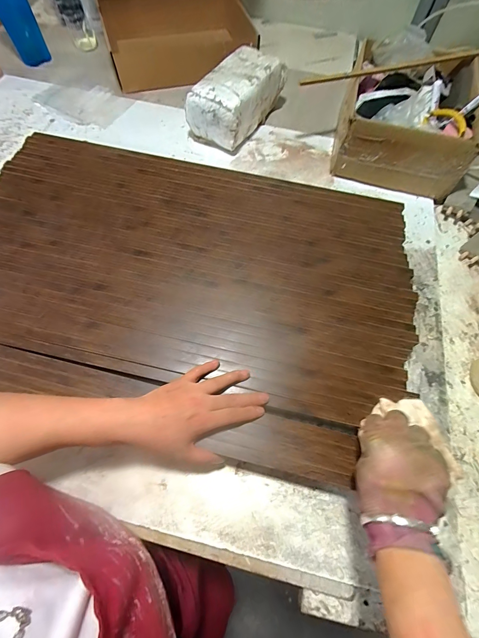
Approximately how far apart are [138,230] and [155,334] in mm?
200

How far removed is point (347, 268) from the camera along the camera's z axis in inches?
19.31

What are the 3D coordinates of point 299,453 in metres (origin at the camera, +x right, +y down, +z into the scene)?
(0.074, 0.166, 0.363)

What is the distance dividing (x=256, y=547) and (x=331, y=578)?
9.4cm

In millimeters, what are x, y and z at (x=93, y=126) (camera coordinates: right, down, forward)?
(-349, -460, 704)

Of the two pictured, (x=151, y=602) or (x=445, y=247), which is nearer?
(x=151, y=602)

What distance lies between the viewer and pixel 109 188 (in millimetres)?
549

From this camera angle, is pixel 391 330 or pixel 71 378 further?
pixel 391 330

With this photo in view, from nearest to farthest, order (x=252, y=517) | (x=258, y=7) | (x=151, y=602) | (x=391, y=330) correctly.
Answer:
(x=151, y=602), (x=252, y=517), (x=391, y=330), (x=258, y=7)

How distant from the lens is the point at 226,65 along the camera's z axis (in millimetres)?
621

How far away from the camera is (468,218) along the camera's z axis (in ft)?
2.044

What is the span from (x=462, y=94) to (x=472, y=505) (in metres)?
0.810

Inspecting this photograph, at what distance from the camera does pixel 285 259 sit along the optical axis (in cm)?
49.0

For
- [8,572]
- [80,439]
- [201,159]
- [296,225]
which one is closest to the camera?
[8,572]

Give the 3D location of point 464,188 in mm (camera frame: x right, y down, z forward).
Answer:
(485, -282, 636)

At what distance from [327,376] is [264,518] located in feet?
0.646

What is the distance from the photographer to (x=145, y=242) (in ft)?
1.621

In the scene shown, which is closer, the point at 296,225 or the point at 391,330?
the point at 391,330

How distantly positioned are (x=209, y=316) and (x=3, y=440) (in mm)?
270

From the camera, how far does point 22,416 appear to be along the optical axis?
298 mm

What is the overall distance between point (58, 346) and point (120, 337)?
0.083 meters

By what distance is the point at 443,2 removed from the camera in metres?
0.801

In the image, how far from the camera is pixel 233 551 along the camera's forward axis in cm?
35.3
